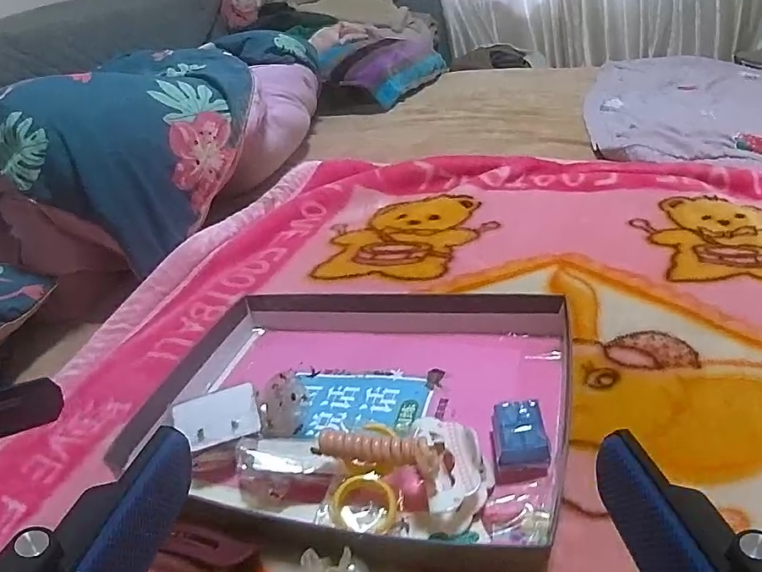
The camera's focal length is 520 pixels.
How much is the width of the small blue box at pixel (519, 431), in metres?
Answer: 0.034 metres.
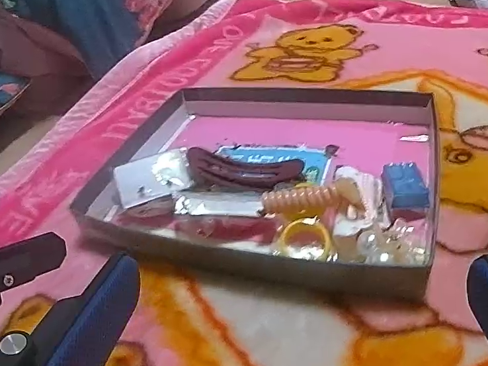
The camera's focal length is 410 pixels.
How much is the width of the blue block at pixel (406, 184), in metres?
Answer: 0.035 metres.
